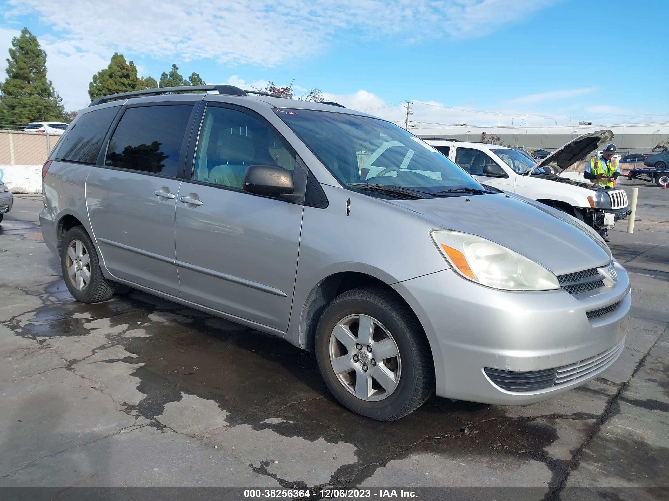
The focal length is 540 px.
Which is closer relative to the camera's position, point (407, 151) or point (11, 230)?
point (407, 151)

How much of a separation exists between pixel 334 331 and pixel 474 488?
1124 mm

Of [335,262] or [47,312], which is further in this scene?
[47,312]

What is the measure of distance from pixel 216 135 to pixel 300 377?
1864 millimetres

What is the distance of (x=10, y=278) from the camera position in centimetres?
634

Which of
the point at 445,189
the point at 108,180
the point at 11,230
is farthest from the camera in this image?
the point at 11,230

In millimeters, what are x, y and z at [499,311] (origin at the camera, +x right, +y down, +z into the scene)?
(804, 298, 2629)

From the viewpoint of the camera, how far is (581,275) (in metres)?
3.00

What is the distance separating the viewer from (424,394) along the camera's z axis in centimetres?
293

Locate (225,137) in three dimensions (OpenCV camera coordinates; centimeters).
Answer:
(-79, -82, 393)

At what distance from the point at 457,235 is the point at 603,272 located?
1011 mm

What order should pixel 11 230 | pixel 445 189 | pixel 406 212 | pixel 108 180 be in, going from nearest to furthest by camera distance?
1. pixel 406 212
2. pixel 445 189
3. pixel 108 180
4. pixel 11 230

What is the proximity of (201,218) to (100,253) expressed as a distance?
159 centimetres

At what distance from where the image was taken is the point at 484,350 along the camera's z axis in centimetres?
268

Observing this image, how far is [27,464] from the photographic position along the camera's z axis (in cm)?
267

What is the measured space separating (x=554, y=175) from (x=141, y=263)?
7.93 m

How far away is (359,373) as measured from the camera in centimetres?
312

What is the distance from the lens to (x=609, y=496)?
99.0 inches

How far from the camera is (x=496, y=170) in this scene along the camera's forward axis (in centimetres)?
948

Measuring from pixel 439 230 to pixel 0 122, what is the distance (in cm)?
4418

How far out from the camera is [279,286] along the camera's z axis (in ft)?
11.2

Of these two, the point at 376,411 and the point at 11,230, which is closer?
the point at 376,411

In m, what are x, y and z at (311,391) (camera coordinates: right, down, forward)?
(-0.15, 0.93, 3.56)
